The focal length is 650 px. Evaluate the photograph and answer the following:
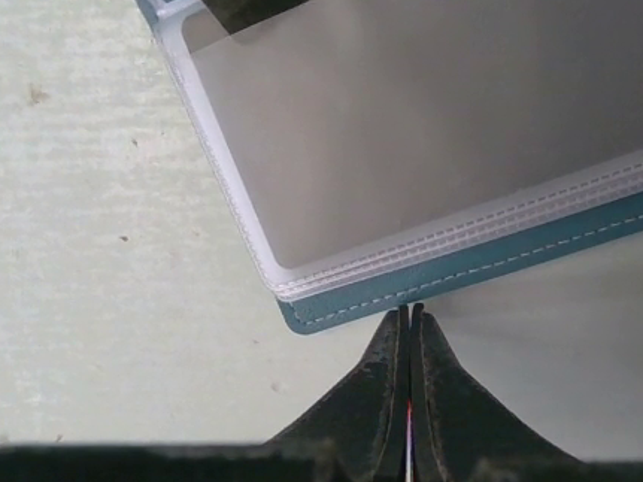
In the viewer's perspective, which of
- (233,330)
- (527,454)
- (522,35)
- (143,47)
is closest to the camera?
(527,454)

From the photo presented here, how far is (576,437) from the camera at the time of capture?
160 mm

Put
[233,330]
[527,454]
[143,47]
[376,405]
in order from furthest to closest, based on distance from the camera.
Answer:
[233,330] > [143,47] > [376,405] > [527,454]

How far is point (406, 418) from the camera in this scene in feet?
0.283

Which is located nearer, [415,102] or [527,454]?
[527,454]

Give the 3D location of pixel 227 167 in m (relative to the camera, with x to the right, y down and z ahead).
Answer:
(-0.019, -0.015, 0.136)

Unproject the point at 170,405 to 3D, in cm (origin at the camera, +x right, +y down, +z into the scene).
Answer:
(-3.9, 4.4, 17.8)

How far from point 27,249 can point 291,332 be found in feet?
0.220

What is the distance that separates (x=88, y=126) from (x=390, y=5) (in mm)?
75

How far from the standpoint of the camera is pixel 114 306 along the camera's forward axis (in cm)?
16.9

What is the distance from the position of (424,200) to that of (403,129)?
0.048 ft

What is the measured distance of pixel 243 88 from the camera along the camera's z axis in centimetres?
13.0

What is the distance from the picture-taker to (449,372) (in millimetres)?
101

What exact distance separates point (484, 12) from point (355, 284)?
0.203 feet

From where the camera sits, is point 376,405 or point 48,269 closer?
point 376,405

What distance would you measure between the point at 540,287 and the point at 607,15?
2.49 inches

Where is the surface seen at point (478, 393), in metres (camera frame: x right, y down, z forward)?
(0.023, 0.022, 0.092)

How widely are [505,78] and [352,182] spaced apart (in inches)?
1.40

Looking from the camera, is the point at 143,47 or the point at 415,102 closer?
the point at 415,102

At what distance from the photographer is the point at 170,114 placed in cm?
14.8

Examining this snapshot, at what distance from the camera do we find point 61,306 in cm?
17.2

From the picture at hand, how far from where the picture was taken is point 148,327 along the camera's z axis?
170 millimetres

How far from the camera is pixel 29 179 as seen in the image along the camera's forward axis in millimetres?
161
